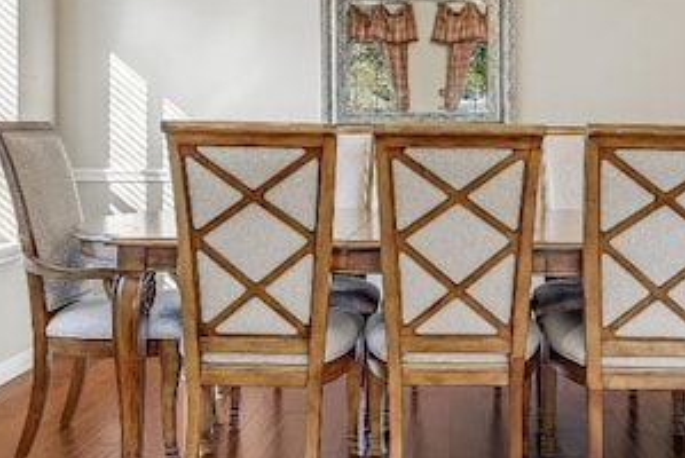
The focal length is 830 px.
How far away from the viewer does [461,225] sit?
7.01 feet

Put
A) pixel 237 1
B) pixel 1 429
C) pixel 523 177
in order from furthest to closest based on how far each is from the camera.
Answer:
pixel 237 1 > pixel 1 429 > pixel 523 177

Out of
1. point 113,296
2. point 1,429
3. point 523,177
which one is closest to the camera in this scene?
point 523,177

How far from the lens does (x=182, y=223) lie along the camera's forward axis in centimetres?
224

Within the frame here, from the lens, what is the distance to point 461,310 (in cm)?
221

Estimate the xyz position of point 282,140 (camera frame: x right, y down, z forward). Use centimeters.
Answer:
(-15, -22, 211)

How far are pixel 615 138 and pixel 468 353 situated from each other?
0.69m

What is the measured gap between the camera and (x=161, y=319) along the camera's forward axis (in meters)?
2.63

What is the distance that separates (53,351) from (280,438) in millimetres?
793

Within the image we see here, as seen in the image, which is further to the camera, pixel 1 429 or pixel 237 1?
pixel 237 1

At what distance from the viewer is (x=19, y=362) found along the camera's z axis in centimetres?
395

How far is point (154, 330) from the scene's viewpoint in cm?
262

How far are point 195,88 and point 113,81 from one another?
42 cm

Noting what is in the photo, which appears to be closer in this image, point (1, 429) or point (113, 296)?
point (113, 296)

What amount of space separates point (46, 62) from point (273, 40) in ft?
3.60

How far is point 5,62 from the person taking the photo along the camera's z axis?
3925mm

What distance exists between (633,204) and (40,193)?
6.10ft

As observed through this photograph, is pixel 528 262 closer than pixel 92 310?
Yes

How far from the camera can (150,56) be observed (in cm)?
426

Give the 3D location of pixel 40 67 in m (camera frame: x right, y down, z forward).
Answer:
(-1.44, -0.79, 4.16)

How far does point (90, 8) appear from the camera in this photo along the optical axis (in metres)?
4.29

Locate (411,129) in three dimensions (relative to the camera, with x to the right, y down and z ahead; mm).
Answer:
(170, -245, 2026)

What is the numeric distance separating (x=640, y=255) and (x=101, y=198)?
3.01 meters
